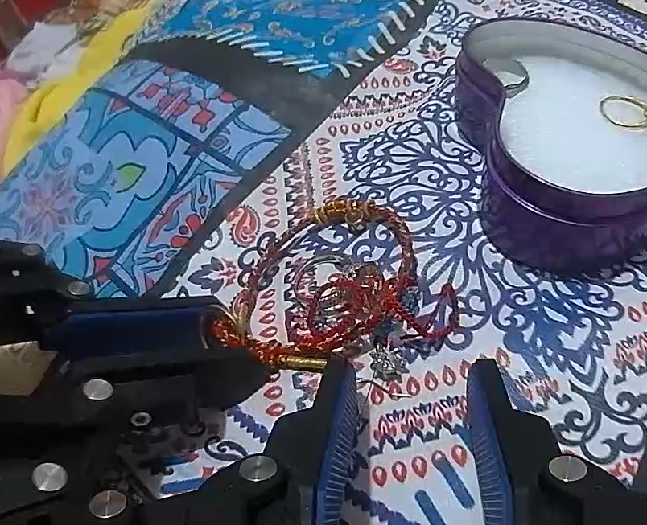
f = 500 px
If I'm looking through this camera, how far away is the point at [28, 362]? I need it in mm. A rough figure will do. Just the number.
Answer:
164
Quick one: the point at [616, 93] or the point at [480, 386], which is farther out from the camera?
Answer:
point at [616, 93]
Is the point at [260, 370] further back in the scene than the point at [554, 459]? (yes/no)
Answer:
Yes
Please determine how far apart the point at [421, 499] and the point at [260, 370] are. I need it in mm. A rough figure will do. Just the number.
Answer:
56
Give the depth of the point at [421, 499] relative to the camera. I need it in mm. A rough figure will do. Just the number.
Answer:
107
